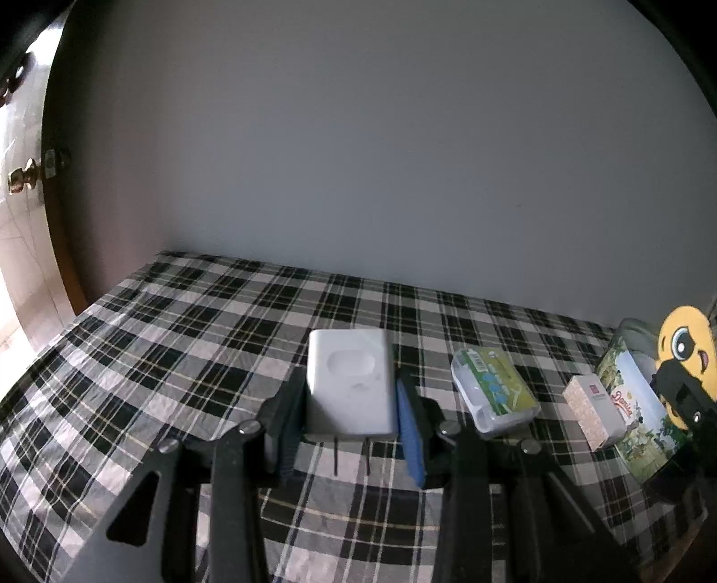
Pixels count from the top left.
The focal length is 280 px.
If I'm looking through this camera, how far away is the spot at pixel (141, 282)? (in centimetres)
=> 30.0 centimetres
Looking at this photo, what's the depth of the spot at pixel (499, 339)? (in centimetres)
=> 28.2 centimetres
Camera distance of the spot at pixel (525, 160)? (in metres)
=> 0.259 metres
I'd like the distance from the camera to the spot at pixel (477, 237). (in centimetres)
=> 31.8 centimetres
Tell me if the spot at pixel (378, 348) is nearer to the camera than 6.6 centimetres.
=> no
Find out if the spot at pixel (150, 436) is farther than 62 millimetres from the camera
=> yes
